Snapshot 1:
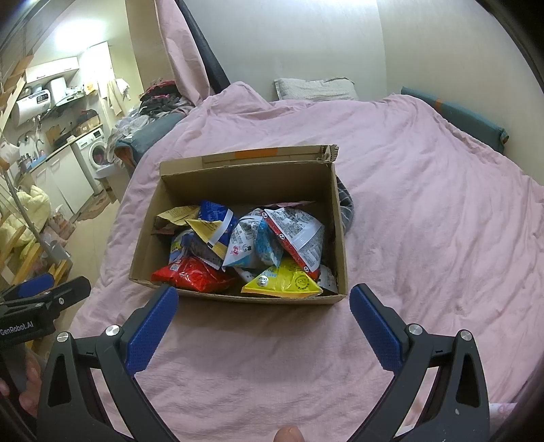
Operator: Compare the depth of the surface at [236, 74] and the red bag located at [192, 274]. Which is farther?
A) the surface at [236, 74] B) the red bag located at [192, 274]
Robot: A
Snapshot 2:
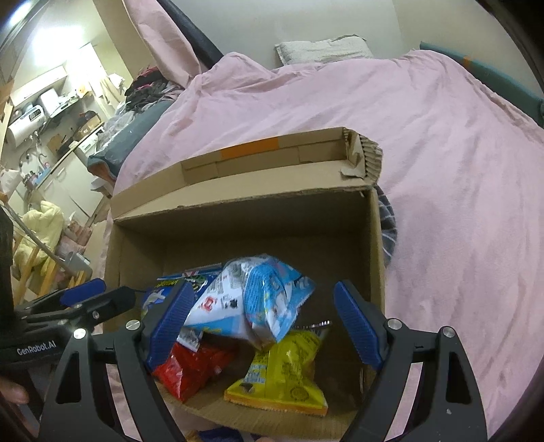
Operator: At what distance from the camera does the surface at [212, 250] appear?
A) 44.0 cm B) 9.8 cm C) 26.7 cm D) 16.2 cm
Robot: C
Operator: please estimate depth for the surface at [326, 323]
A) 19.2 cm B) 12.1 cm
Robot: A
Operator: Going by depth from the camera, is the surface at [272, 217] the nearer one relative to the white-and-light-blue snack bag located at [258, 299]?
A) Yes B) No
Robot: B
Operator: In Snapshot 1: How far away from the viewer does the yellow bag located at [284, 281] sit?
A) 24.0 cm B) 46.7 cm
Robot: A
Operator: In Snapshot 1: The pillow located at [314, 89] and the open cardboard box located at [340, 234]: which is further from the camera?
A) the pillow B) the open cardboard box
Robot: A
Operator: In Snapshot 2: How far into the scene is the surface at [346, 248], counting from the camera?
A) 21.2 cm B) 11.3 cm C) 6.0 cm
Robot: A
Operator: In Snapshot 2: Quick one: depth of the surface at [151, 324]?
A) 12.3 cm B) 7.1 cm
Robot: B
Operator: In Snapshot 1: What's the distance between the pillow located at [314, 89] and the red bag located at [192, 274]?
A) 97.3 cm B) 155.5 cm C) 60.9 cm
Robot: B
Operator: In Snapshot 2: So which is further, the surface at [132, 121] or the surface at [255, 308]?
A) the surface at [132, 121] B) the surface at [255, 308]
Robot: A
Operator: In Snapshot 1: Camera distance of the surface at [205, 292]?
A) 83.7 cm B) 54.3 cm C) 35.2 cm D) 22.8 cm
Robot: D
